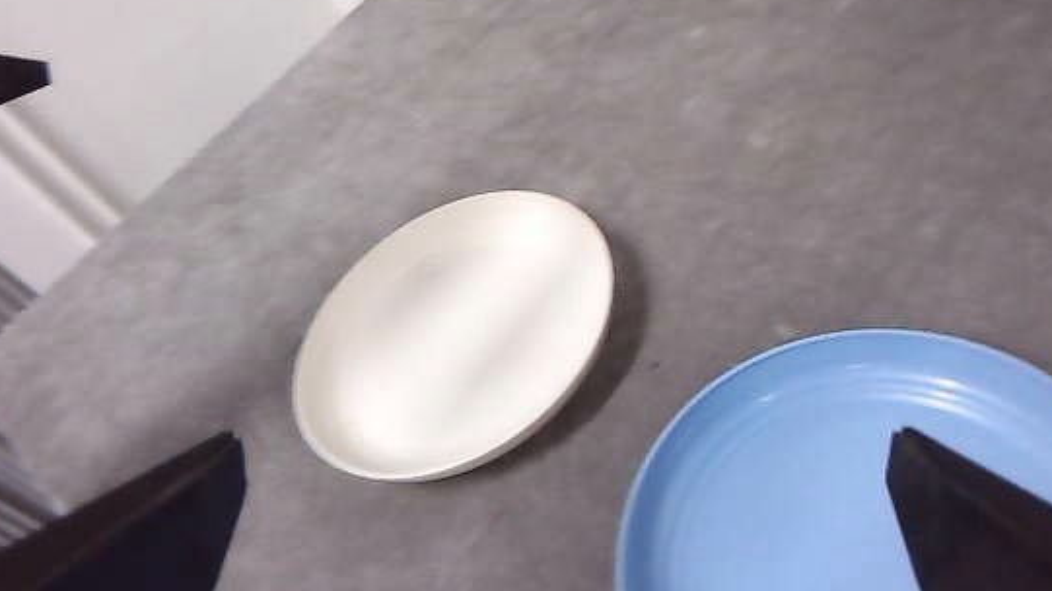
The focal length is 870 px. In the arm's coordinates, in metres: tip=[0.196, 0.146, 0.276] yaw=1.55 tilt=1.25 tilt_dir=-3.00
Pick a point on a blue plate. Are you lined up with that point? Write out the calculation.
Blue plate: pixel (842, 523)
Going straight down, the gripper lands: below the picture
Gap right in the picture: about 0.013 m
Gap up in the picture: about 0.120 m
Picture right, in the arm's axes = (cos(yaw), sin(yaw)) = (cos(1.55), sin(1.55)) = (0.021, 1.000)
Picture up, in the arm's axes = (-sin(yaw), cos(yaw)) = (-1.000, 0.021)
Move = gap right * picture right + gap up * picture up = 0.013 * (0.021, 1.000) + 0.120 * (-1.000, 0.021) = (-0.120, 0.016) m
New position = tip + move = (0.196, 0.146) + (-0.120, 0.016) = (0.076, 0.162) m
Distance to move = sqrt((-0.120)^2 + 0.016^2) = 0.121 m
Lined up (within 0.02 m)? 0.121 >= 0.02, so no
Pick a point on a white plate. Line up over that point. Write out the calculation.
White plate: pixel (457, 335)
Going straight down, the gripper lands: below the picture
Gap right in the picture: about -0.173 m
Gap up in the picture: about 0.276 m
Picture right, in the arm's axes = (cos(yaw), sin(yaw)) = (cos(1.55), sin(1.55)) = (0.021, 1.000)
Picture up, in the arm's axes = (-sin(yaw), cos(yaw)) = (-1.000, 0.021)
Move = gap right * picture right + gap up * picture up = -0.173 * (0.021, 1.000) + 0.276 * (-1.000, 0.021) = (-0.280, -0.167) m
New position = tip + move = (0.196, 0.146) + (-0.280, -0.167) = (-0.084, -0.021) m
Distance to move = sqrt((-0.280)^2 + (-0.167)^2) = 0.326 m
Lined up before the move (within 0.02 m)? 0.326 >= 0.02, so no
